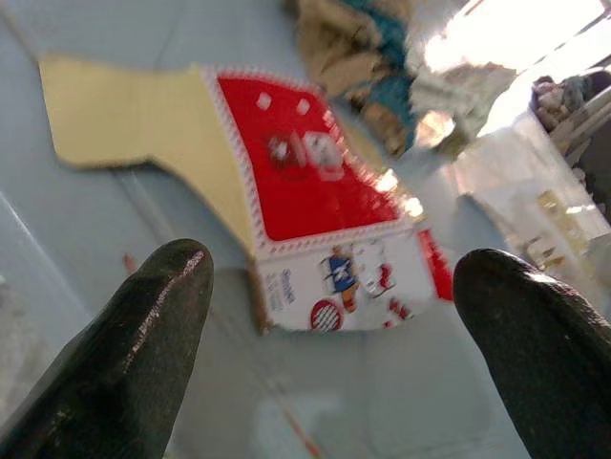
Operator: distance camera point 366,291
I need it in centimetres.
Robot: ~15.3 cm
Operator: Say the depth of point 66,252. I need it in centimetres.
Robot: ~10.1 cm
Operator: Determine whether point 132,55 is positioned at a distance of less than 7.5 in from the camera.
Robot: Yes
